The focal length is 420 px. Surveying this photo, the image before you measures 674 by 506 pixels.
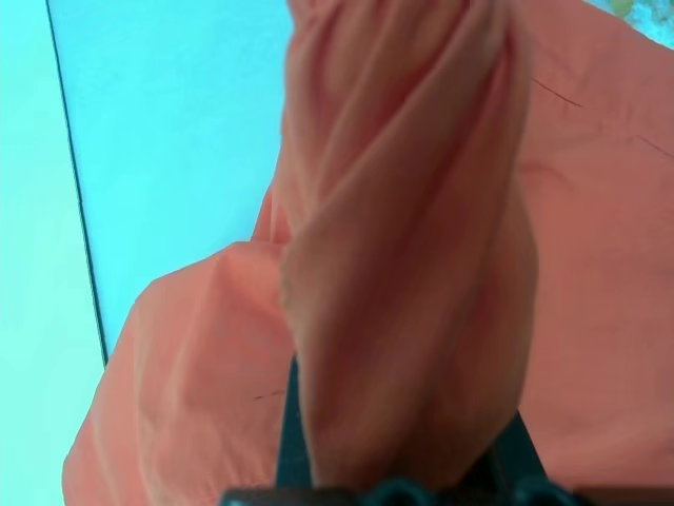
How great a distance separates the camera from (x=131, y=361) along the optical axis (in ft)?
0.607

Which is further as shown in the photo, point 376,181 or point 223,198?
point 223,198

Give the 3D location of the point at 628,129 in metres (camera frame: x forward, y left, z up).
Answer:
(0.185, -0.131, 0.055)

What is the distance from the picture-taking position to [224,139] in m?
0.276

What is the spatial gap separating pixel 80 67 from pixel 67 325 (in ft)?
0.715

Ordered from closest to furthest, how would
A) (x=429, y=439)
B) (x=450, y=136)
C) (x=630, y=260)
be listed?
(x=429, y=439)
(x=450, y=136)
(x=630, y=260)

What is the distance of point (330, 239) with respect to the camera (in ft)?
0.271

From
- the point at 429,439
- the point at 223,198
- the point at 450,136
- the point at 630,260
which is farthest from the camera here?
the point at 223,198

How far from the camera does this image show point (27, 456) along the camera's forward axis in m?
0.303

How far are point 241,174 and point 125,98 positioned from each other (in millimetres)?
138

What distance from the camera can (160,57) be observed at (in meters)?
0.316

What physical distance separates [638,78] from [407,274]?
181mm

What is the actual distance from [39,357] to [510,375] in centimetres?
35.5

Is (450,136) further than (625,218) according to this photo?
No

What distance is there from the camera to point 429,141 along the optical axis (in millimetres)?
96

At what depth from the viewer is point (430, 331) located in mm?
76

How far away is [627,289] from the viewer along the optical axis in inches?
6.90

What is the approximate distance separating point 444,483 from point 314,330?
3.4 cm

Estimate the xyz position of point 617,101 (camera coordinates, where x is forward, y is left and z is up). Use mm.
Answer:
(188, -128, 69)

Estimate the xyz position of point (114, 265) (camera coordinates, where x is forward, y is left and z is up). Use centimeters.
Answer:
(29.8, 15.9, -0.9)

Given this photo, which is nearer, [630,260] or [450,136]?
[450,136]

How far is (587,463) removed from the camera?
157mm

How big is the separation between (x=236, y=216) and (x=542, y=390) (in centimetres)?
19.2
